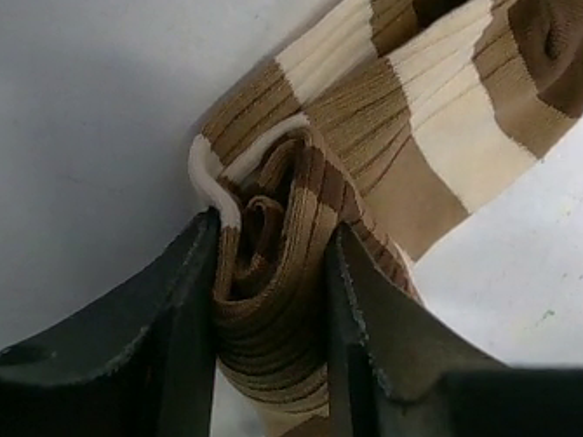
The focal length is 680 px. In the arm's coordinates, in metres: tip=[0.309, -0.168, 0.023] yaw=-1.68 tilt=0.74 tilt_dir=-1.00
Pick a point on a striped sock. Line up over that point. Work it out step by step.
Striped sock: at (446, 94)
Where the gripper would land: (241, 202)
Offset right in the image ≈ 0.050 m
Offset up in the image ≈ 0.022 m
Image right, in the arm's axes = (cos(yaw), sin(yaw)) = (cos(-1.68), sin(-1.68)) = (-0.109, -0.994)
Image up, in the arm's axes = (-sin(yaw), cos(yaw)) = (0.994, -0.109)
Move = offset right × image right + offset up × image up = 0.050 × (-0.109, -0.994) + 0.022 × (0.994, -0.109) = (0.016, -0.052) m
Goal = tip + move = (0.309, -0.168) + (0.016, -0.052) = (0.325, -0.220) m
Distance to move = √(0.016² + (-0.052)²) = 0.054 m
Lined up already (within 0.02 m)? 0.054 ≥ 0.02, so no
